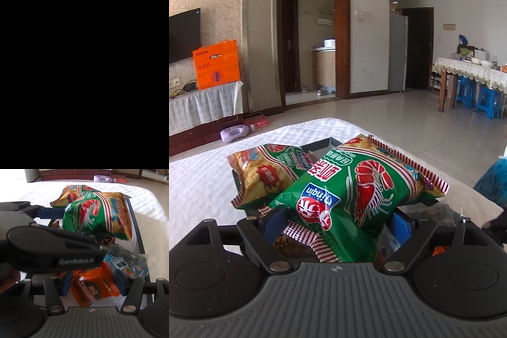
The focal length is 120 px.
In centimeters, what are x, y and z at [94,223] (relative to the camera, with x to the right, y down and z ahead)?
(1.2, -3.3, 13.7)

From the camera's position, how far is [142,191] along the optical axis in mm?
419

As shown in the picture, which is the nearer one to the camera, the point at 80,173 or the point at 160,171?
the point at 80,173

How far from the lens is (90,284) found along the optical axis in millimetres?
119

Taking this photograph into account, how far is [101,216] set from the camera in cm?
13.5

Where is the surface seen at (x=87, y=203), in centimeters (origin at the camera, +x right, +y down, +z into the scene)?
(0.3, -5.9, 14.0)

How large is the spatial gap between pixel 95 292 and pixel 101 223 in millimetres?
74

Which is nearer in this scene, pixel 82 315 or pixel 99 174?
pixel 82 315

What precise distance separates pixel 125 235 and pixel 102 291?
0.220 feet

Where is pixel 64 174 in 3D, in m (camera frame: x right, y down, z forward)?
(-0.348, -1.243, 1.710)

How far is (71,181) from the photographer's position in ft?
5.579

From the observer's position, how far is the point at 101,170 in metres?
1.556

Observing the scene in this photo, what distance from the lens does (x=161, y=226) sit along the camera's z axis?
281 millimetres

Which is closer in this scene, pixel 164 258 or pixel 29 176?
pixel 164 258

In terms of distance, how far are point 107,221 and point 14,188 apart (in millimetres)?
605

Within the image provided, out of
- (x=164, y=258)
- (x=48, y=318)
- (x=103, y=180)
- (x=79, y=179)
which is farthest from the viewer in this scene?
(x=79, y=179)

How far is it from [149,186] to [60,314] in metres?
2.320

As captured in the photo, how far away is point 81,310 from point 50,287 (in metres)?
0.032

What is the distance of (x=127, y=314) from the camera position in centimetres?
5.5

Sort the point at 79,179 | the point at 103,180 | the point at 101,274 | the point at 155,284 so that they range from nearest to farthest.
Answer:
the point at 155,284
the point at 101,274
the point at 103,180
the point at 79,179

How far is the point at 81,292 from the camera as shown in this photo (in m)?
0.122

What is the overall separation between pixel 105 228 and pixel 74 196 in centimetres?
13.8

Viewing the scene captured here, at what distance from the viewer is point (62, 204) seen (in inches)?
9.32
